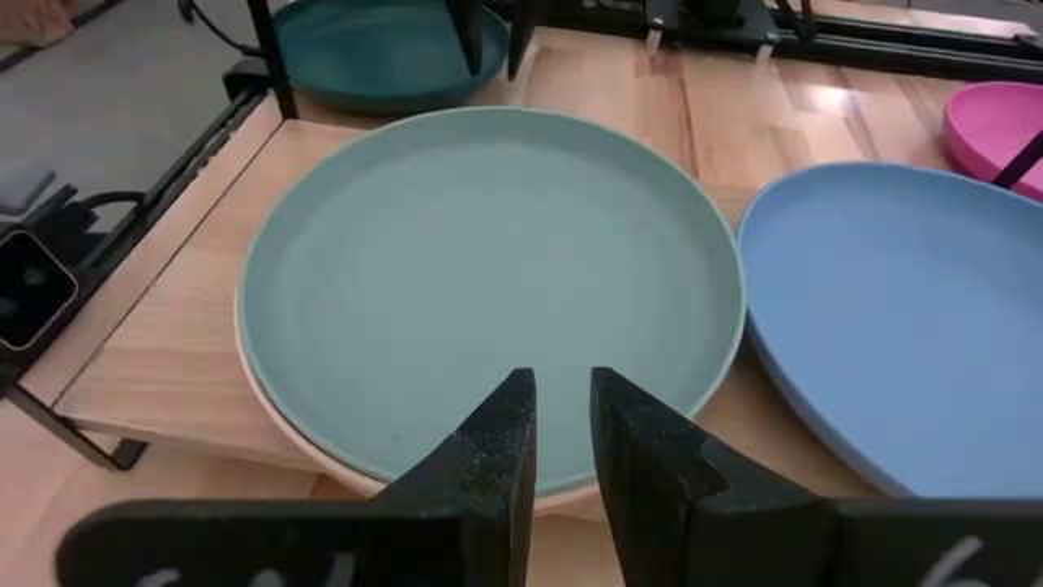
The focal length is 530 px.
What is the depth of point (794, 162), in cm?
40.1
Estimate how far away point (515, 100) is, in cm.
42.9
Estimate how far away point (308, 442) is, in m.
0.162
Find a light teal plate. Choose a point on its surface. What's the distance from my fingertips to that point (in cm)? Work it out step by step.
Where the fingertips would meet: pixel (569, 385), depth ≈ 10.9 cm
Light teal plate: pixel (488, 279), depth ≈ 23.4 cm
Ahead = object depth - fingertip depth = 23.4 - 10.9 = 12.5 cm
Right of the fingertips ≈ -2.4 cm
Down from the fingertips ≈ -2.5 cm
Distance = √(ahead² + right² + down²) = √(12.5² + (-2.4)² + (-2.5)²) = 13.0 cm
